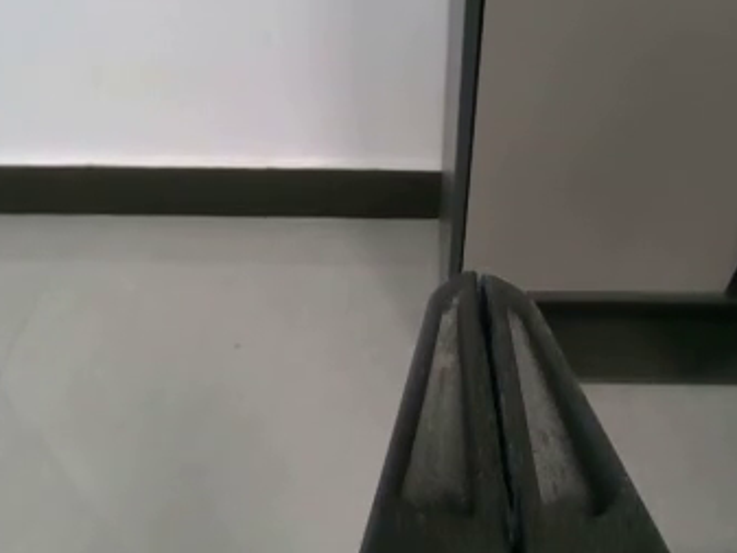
the surface at [724, 401] camera depth ... 62.2 cm
farther object (the surface at [114, 114] | the surface at [735, 429]) ... the surface at [114, 114]
measured depth of the surface at [123, 241] ... 77.3 cm
measured distance the surface at [735, 429] to the surface at [676, 322] ... 11.3 cm
the surface at [648, 398] observed depth ... 62.4 cm
the surface at [676, 322] camera distance ... 66.1 cm
